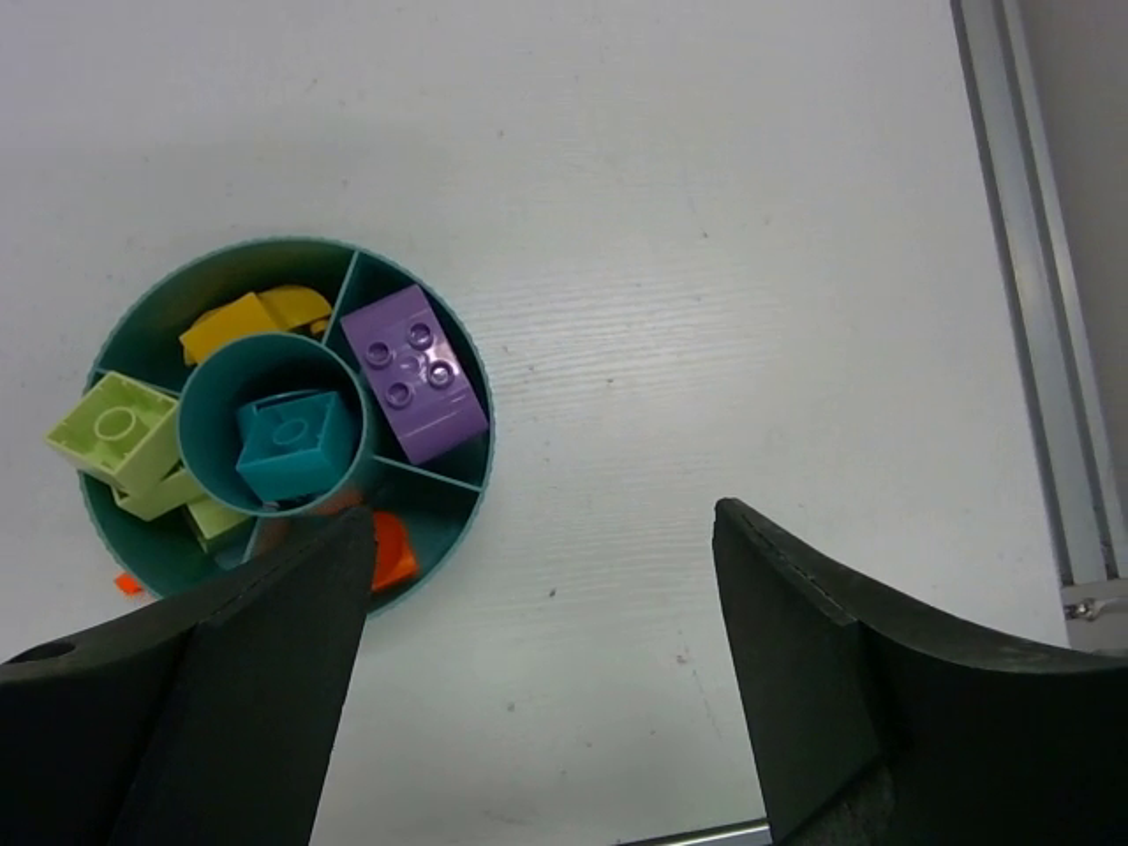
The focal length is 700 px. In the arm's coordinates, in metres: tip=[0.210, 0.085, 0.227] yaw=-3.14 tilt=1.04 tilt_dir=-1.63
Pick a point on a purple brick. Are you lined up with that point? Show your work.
Purple brick: at (397, 339)
Spot straight below the gripper: (519, 534)
Offset right in the picture ≈ -0.047 m
Offset up in the picture ≈ 0.067 m
Picture right, in the arm's axes = (cos(yaw), sin(yaw)) = (cos(-3.14), sin(-3.14)) = (-1.000, -0.002)
Picture up, in the arm's axes = (-sin(yaw), cos(yaw)) = (0.002, -1.000)
Move = offset right · picture right + offset up · picture up = -0.047 · (-1.000, -0.002) + 0.067 · (0.002, -1.000) = (0.047, -0.067) m
New position = tip + move = (0.210, 0.085) + (0.047, -0.067) = (0.257, 0.018) m
Distance to move = √(0.047² + (-0.067)²) = 0.082 m
Lined up (within 0.02 m)? 0.082 ≥ 0.02, so no
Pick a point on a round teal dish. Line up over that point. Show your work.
Round teal dish: at (436, 497)
Spot straight below the gripper: (519, 534)
Offset right in the picture ≈ -0.036 m
Offset up in the picture ≈ 0.014 m
Picture right, in the arm's axes = (cos(yaw), sin(yaw)) = (cos(-3.14), sin(-3.14)) = (-1.000, -0.002)
Picture up, in the arm's axes = (-sin(yaw), cos(yaw)) = (0.002, -1.000)
Move = offset right · picture right + offset up · picture up = -0.036 · (-1.000, -0.002) + 0.014 · (0.002, -1.000) = (0.036, -0.014) m
New position = tip + move = (0.210, 0.085) + (0.036, -0.014) = (0.246, 0.071) m
Distance to move = √(0.036² + (-0.014)²) = 0.039 m
Lined up to begin with (within 0.02 m)? 0.039 ≥ 0.02, so no
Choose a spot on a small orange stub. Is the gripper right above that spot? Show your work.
Small orange stub: at (397, 564)
Spot straight below the gripper: (519, 534)
Offset right in the picture ≈ -0.051 m
Offset up in the picture ≈ -0.013 m
Picture right, in the arm's axes = (cos(yaw), sin(yaw)) = (cos(-3.14), sin(-3.14)) = (-1.000, -0.002)
Picture up, in the arm's axes = (-sin(yaw), cos(yaw)) = (0.002, -1.000)
Move = offset right · picture right + offset up · picture up = -0.051 · (-1.000, -0.002) + (-0.013) · (0.002, -1.000) = (0.051, 0.013) m
New position = tip + move = (0.210, 0.085) + (0.051, 0.013) = (0.261, 0.098) m
Distance to move = √(0.051² + 0.013²) = 0.053 m
Lined up (within 0.02 m)? 0.053 ≥ 0.02, so no
